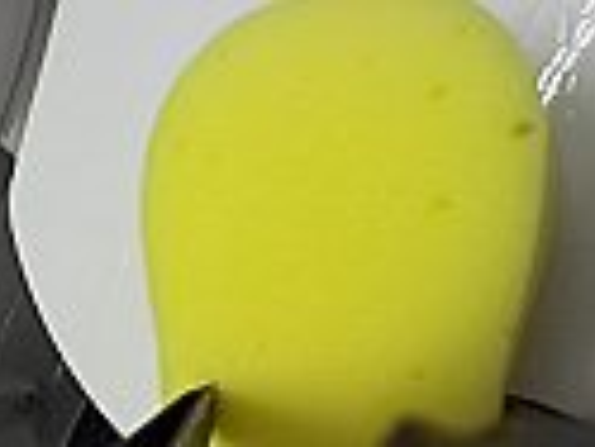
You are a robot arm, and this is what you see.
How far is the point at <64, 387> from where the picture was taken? The point at <64, 387> sits about 38 inches away.
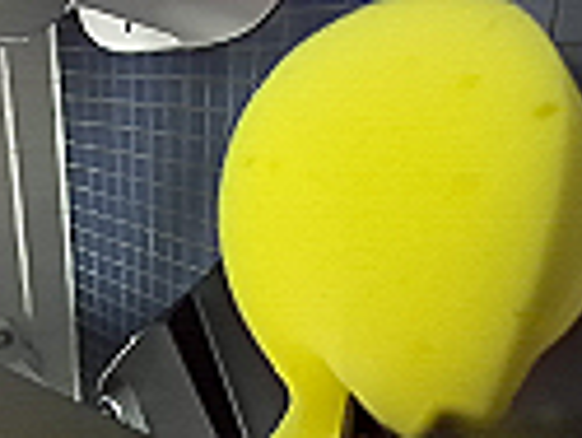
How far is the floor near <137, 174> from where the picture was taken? The floor near <137, 174> sits about 35 inches away.
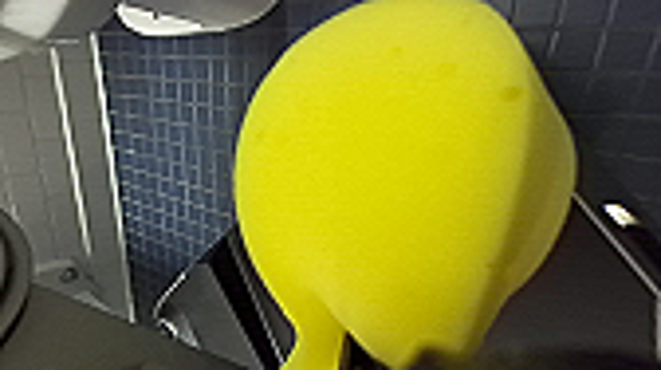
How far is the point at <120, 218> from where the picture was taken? The point at <120, 218> sits about 43 inches away.
